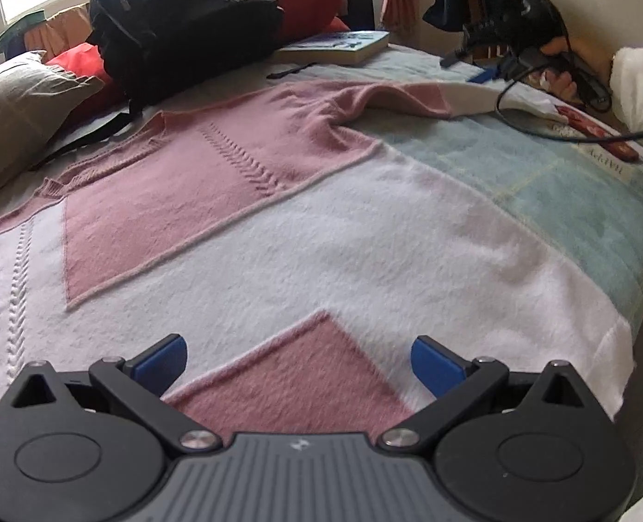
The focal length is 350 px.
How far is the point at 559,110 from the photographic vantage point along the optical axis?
38.9 centimetres

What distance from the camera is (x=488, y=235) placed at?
0.205 m

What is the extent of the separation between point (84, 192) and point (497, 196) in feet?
1.269

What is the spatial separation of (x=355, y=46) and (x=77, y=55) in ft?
2.407

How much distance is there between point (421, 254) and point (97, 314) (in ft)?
0.665

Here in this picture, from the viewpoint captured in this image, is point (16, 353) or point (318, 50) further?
point (318, 50)

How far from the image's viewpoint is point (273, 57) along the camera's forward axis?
24.92 inches

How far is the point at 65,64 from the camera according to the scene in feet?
2.003

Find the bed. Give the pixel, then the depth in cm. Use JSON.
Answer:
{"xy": [571, 203], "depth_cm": 24.1}

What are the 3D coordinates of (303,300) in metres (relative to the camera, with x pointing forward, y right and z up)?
(0.181, -0.009, -0.021)

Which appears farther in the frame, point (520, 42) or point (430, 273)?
point (520, 42)

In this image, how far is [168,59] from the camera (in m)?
0.454

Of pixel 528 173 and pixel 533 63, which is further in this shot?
pixel 533 63

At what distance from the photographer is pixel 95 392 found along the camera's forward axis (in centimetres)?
7.7

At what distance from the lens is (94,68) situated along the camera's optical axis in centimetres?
55.1

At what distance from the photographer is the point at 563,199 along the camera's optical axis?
245 millimetres

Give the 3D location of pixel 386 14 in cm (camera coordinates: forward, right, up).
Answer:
(168.0, 42.5, 149.6)

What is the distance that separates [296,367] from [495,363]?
3.63 inches
